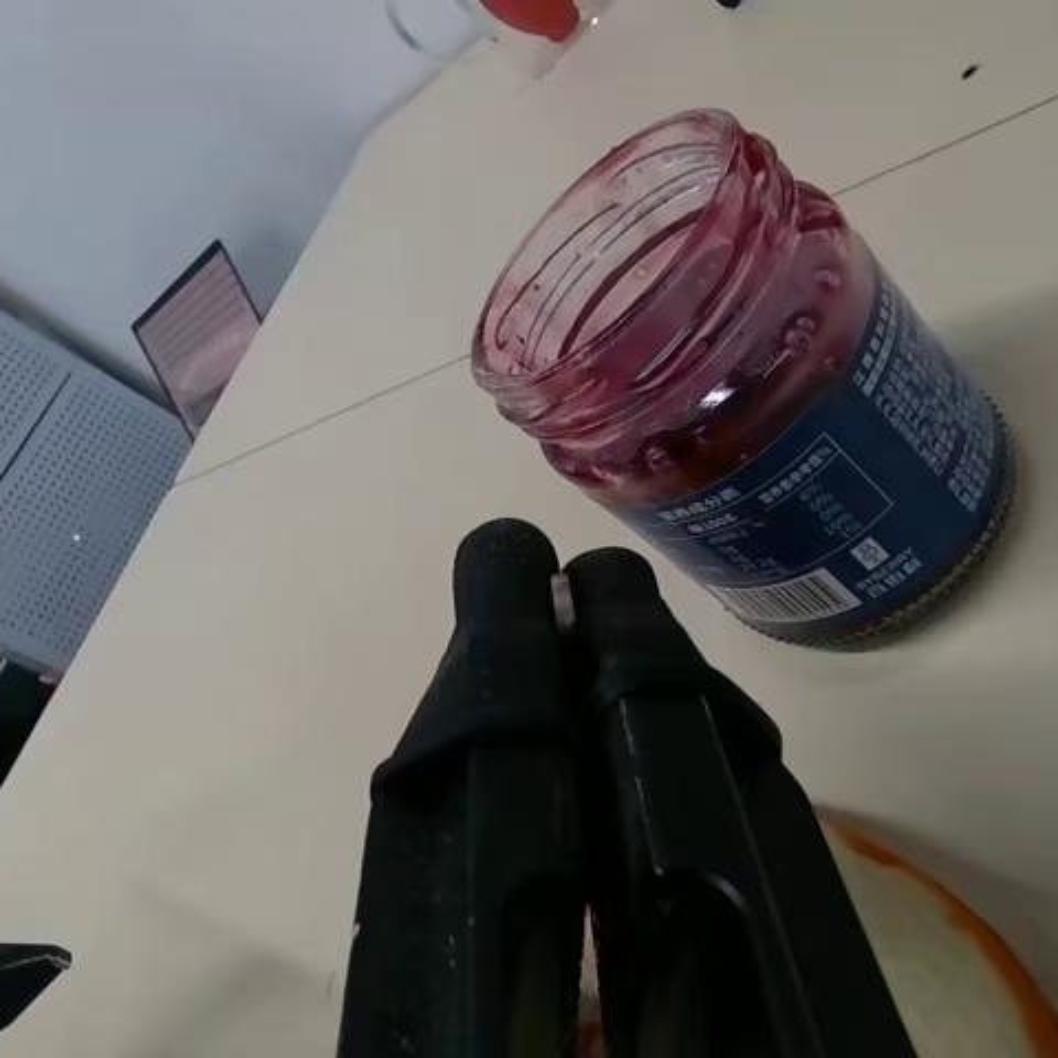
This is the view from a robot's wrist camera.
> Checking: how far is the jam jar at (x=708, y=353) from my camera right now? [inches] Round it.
~5 in.
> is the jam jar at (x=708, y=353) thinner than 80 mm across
Yes.
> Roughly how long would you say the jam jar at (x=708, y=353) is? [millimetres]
~93 mm.
